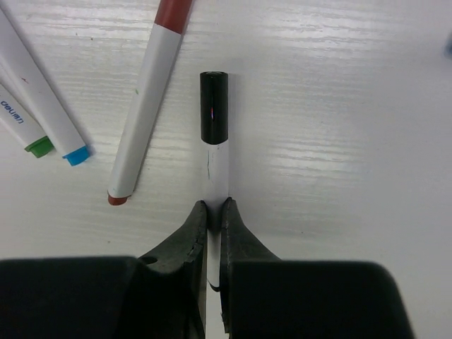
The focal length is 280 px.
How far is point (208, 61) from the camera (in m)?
0.132
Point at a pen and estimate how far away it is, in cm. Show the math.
Position in the image: (171, 17)
Opposite edges: (132, 96), (159, 104)
Size in the image = √((159 − 132)² + (104 − 96)²) = 28 px
Physical size ≈ 1.3 cm
Distance = focal length × physical size / size in the image = 280 × 1.3 / 28 = 13.0 cm
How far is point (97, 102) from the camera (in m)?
0.138
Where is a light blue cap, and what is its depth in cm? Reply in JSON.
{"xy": [79, 155], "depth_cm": 14.3}
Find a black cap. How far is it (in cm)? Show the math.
Position in the image: (214, 81)
Opposite edges: (213, 72), (213, 144)
Size in the image = 144 − 72 = 72 px
Physical size ≈ 3.2 cm
Distance = focal length × physical size / size in the image = 280 × 3.2 / 72 = 12.4 cm
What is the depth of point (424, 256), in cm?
17.1
